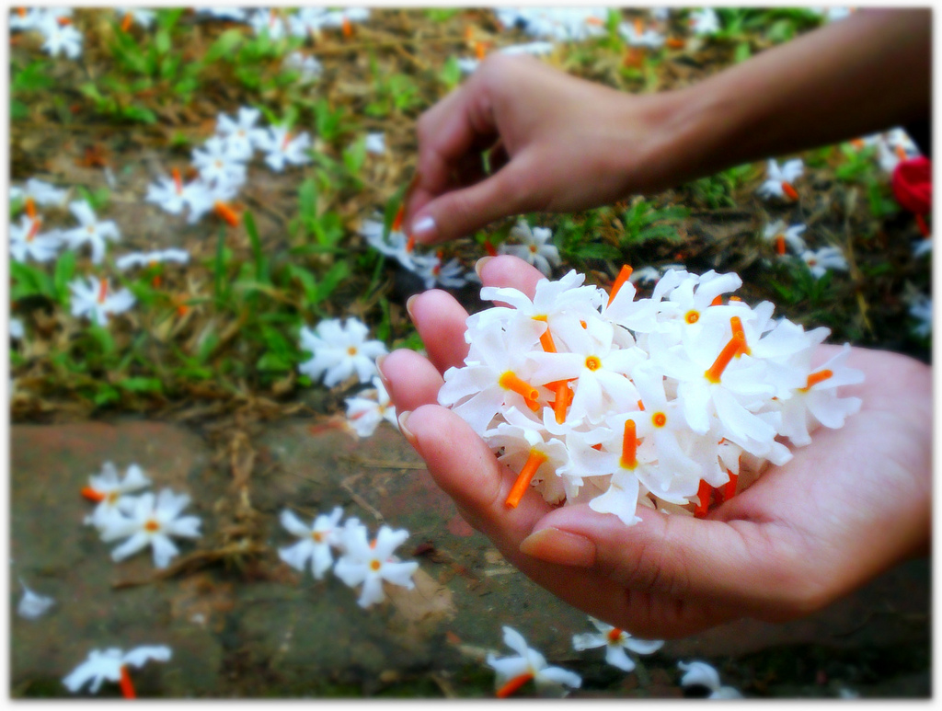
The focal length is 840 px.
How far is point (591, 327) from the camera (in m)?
0.234
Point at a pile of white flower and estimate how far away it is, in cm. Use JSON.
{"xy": [642, 391], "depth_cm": 22.9}
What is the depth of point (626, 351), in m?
0.232
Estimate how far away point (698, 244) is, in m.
0.262
